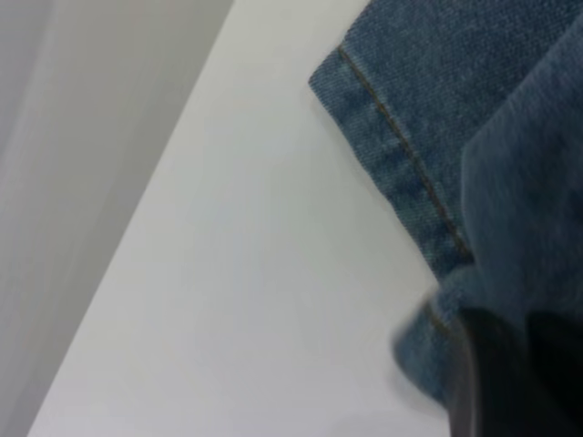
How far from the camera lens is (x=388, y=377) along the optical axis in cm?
19.4

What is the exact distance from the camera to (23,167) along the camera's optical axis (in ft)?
0.984

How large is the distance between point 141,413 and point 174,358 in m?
0.035

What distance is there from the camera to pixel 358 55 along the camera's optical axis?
0.176m

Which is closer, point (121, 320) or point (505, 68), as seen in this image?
point (505, 68)

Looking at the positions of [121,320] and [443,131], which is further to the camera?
[121,320]

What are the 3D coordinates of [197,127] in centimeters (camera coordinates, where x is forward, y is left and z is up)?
(23.6, 4.2, 4.2)

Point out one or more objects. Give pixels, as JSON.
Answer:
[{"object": "stitched hem", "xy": [401, 146]}]

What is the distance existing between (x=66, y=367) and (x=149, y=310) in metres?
0.071

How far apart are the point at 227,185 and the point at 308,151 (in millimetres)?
41

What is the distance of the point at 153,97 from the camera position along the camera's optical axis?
24.9 cm

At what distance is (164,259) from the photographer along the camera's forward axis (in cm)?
24.9

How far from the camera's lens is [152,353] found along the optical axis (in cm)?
25.5

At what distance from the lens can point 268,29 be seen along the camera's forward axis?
21.3 cm

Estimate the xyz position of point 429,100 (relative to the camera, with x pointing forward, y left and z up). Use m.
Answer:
(0.160, -0.038, 0.036)

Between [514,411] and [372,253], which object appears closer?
[514,411]

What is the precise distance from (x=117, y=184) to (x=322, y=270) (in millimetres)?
118

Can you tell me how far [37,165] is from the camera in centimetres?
29.5
